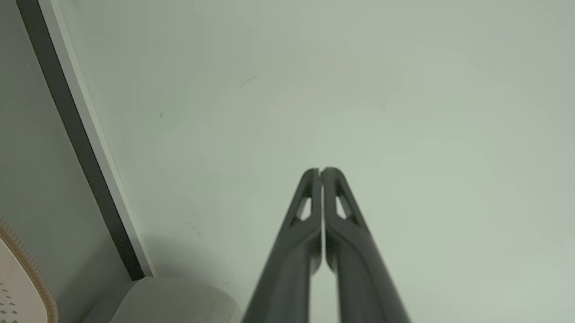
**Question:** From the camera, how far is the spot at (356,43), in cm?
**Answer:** Maybe 51.5 centimeters.

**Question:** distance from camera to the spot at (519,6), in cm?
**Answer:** Its depth is about 45.4 centimeters.

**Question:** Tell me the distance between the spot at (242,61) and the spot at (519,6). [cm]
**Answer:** Straight line: 45.6 centimeters.

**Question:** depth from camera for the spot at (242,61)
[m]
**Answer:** It's about 0.553 meters away.

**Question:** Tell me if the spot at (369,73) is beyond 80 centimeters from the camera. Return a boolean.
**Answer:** false

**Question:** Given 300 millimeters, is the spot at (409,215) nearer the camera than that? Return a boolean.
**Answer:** false

